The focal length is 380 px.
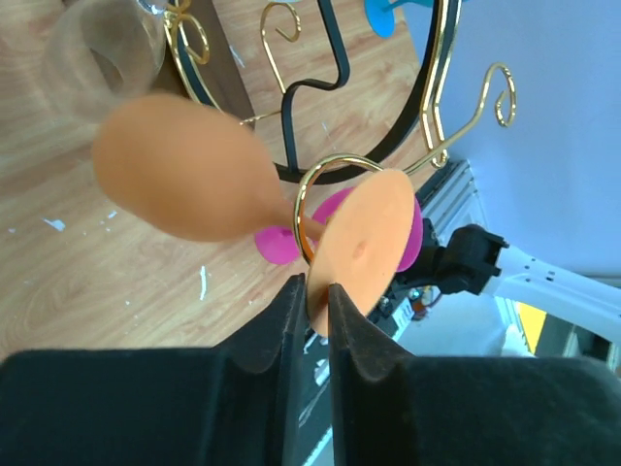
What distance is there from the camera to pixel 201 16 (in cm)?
37.7

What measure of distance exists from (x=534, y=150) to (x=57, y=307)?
0.763m

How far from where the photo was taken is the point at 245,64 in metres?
0.425

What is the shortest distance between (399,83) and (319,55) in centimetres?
18.6

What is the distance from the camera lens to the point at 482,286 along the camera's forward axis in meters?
0.504

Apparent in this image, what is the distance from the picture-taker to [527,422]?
0.030 meters

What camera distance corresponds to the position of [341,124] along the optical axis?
531mm

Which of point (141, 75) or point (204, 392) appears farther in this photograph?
point (141, 75)

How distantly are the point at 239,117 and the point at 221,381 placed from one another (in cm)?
41.2

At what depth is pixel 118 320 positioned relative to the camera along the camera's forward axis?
0.329 m

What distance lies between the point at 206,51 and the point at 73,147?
155 mm

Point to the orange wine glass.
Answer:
[364, 248]

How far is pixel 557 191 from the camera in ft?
2.351

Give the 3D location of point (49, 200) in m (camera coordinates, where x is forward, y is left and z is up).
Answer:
(0.296, 0.211, 0.028)

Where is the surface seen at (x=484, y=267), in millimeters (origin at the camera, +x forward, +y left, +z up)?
(498, -222, -41)

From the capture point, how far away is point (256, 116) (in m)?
0.433

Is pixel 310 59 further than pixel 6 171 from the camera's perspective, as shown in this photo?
Yes

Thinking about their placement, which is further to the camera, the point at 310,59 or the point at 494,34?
the point at 494,34
